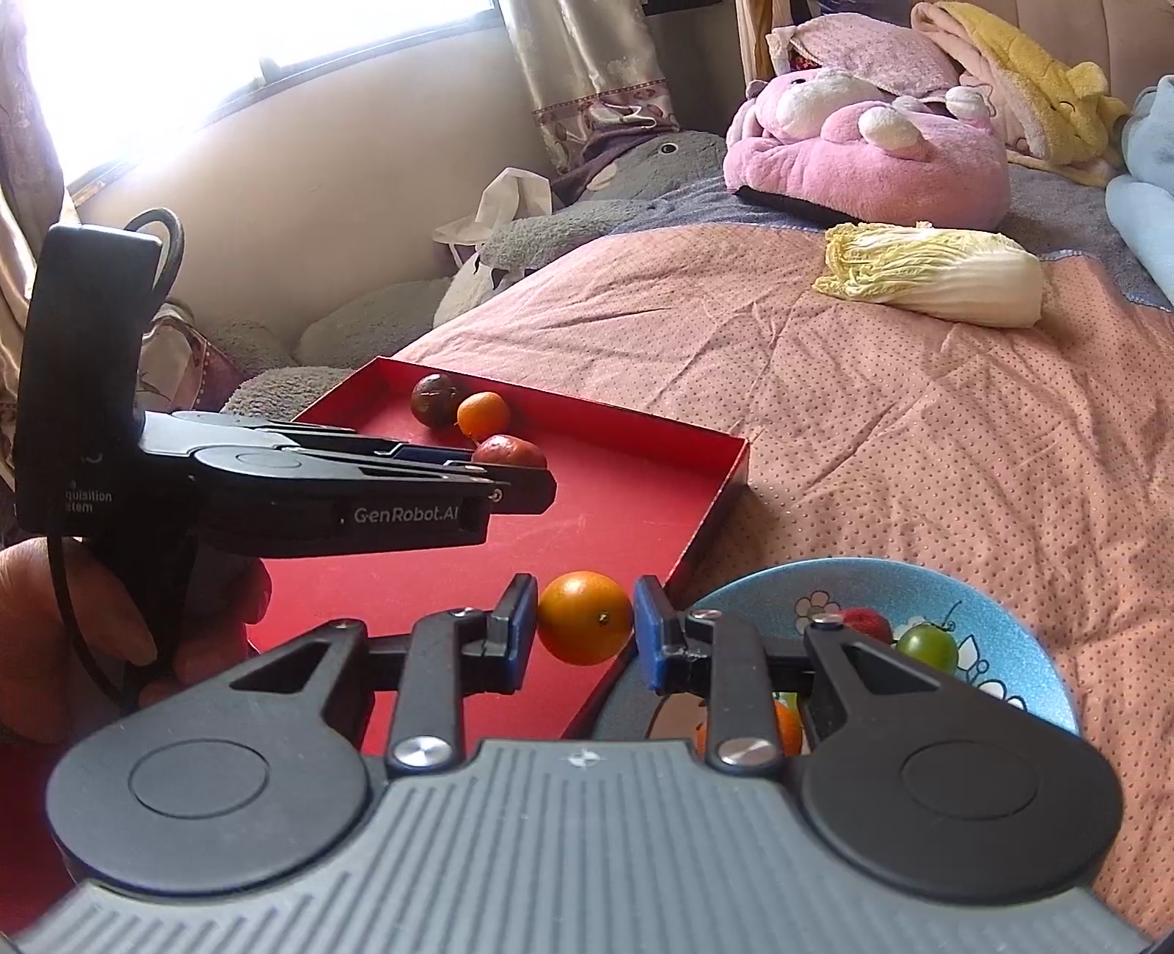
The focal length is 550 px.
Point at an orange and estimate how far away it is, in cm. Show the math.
Location: (585, 610)
Opposite edges: (585, 571), (585, 665)
Apparent size = 665 - 571 = 94 px
Actual size ≈ 2.4 cm
Distance = focal length * actual size / apparent size = 550 * 2.4 / 94 = 14.0 cm
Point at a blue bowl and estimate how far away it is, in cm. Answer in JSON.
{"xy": [1004, 660], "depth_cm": 17.5}
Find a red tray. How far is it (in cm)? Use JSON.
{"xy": [646, 488], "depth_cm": 31.9}
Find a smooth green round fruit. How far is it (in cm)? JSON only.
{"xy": [927, 641], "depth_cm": 18.6}
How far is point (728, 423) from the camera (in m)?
0.348
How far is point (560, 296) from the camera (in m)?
0.521
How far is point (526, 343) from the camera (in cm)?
47.5
